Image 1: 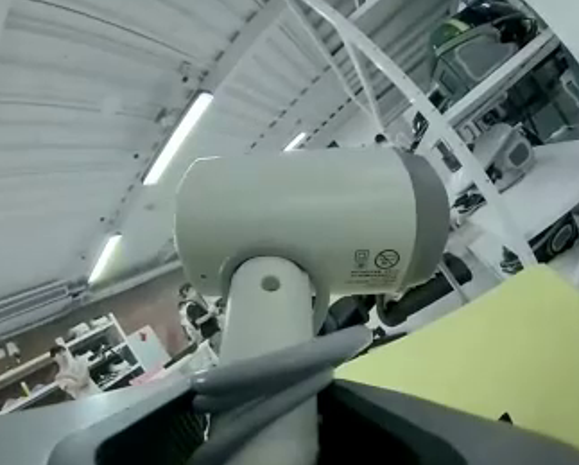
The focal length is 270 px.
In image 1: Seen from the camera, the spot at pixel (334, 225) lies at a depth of 0.4 feet.
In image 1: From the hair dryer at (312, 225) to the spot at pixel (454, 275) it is 4.5 feet.
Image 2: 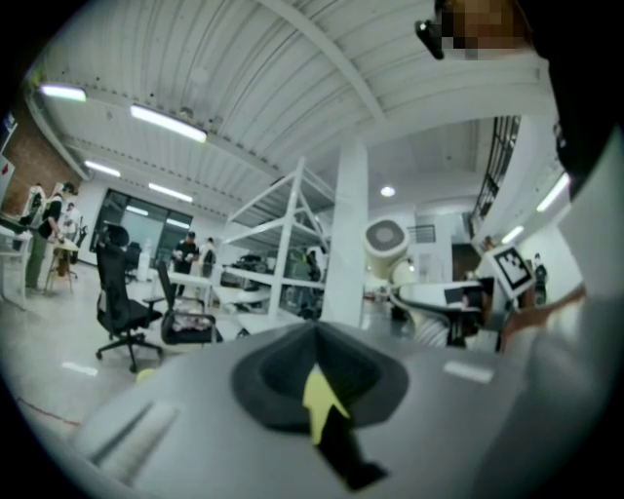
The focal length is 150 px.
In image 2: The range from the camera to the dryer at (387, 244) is 0.7 feet.
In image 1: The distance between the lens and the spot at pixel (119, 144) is 8.0 feet.
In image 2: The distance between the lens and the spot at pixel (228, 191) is 11.3 feet.
